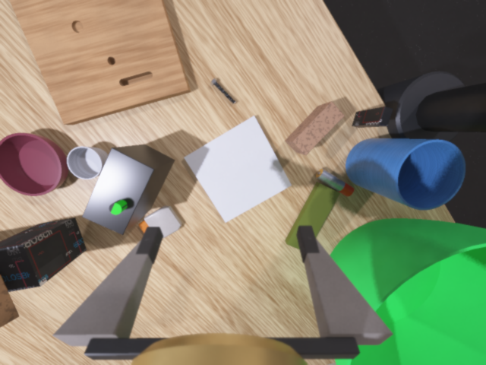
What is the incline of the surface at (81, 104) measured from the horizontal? about 0°
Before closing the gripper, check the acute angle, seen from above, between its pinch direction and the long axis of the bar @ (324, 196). about 64°
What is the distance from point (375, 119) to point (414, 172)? about 8.3cm
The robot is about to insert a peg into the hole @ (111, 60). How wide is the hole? about 0.8cm
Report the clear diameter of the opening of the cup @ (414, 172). about 6.1cm
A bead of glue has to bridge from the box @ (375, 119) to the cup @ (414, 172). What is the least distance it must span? about 1.7cm
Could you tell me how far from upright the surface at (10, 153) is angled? about 21°
